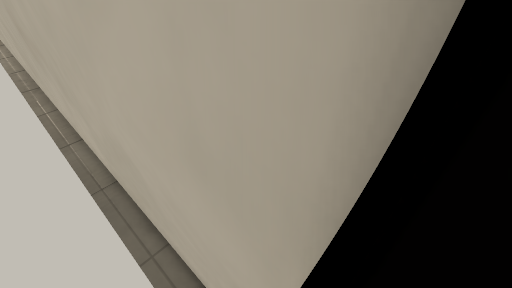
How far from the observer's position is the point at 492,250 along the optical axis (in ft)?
0.340

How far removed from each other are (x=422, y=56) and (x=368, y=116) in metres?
0.032

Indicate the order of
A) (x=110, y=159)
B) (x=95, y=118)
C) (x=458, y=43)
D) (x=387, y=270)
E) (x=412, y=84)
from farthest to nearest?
(x=110, y=159) > (x=95, y=118) > (x=387, y=270) > (x=412, y=84) > (x=458, y=43)

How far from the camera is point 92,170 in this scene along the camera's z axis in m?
1.046

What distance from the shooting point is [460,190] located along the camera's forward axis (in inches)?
3.98

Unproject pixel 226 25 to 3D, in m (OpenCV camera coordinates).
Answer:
(-0.018, -0.070, 0.150)

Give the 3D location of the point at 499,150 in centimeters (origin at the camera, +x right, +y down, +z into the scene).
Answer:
(8.3, 0.2, 8.6)

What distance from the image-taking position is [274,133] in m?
0.167

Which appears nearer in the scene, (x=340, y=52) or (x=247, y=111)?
(x=340, y=52)

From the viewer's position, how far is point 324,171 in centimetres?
15.1

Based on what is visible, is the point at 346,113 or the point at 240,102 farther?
the point at 240,102

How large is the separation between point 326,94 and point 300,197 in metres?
0.084

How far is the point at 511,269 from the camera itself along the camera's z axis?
0.334ft

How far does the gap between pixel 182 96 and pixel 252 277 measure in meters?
0.266

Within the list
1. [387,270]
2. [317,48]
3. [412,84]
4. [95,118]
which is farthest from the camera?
[95,118]

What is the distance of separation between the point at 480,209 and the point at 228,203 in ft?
0.732

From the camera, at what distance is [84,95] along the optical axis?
60.3cm

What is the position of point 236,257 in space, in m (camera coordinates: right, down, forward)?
(-0.028, 0.162, 0.361)

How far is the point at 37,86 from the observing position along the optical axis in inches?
63.53

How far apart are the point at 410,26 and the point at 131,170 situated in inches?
26.64

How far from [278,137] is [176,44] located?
4.44 inches

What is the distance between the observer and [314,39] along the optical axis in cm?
11.4

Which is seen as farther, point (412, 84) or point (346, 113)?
point (346, 113)
